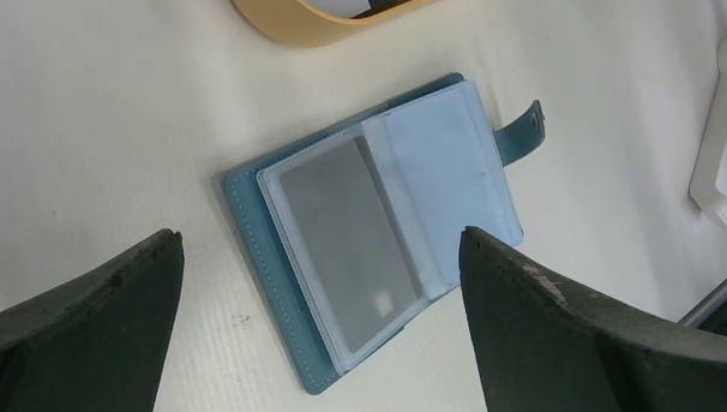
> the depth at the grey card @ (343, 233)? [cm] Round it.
23cm.
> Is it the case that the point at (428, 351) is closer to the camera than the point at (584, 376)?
No.
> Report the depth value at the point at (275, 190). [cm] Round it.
21cm.
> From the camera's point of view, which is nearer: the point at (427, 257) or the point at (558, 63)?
The point at (427, 257).
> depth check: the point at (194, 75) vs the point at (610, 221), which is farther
The point at (610, 221).
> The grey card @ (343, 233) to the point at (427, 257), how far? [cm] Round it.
5cm.
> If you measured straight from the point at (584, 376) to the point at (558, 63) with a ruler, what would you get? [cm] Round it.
32cm.
